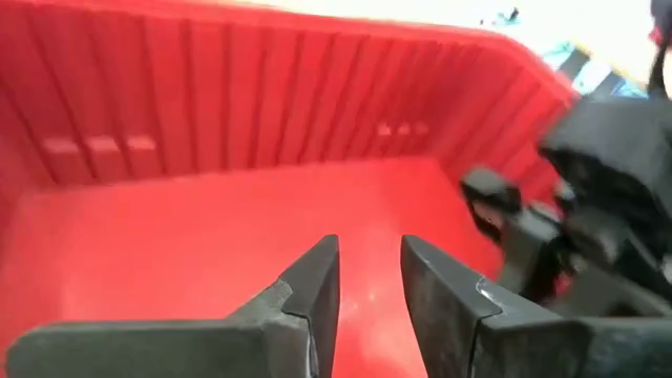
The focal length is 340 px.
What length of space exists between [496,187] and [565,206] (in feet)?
0.13

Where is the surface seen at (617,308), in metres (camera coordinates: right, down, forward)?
(0.115, 0.048, 0.139)

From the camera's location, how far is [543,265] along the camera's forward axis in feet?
0.57

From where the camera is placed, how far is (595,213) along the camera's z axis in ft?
0.52

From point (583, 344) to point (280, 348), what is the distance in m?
0.03

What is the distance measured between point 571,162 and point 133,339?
0.17 m

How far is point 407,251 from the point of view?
0.10 metres

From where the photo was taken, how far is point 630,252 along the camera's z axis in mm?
145

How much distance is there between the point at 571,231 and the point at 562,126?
0.05 meters

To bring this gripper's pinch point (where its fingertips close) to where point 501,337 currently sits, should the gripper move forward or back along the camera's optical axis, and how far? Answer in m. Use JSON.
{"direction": "back", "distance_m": 0.058}

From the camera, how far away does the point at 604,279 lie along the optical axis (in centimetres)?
14.5

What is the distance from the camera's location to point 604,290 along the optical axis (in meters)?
0.14

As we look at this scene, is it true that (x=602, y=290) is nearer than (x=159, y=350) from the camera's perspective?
No

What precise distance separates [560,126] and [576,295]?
0.246 ft

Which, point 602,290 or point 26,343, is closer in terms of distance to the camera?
point 26,343

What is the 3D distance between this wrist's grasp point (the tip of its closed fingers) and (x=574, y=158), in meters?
0.10

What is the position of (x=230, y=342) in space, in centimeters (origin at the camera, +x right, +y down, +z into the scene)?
(-1.1, 1.5, 3.5)

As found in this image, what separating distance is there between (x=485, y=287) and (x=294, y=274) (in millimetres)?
40

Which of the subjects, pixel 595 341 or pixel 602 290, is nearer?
pixel 595 341

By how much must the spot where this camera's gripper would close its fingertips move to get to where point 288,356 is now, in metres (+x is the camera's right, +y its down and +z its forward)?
(-0.017, 0.002, -0.067)

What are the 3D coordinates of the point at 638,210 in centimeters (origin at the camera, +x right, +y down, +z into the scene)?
(12.9, 0.8, 14.5)

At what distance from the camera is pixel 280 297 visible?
0.213 ft

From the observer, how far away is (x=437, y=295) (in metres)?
0.07

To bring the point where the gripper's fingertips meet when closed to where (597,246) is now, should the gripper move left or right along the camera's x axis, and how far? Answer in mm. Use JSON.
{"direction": "right", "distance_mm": 107}

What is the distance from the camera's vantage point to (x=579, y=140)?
5.49 inches
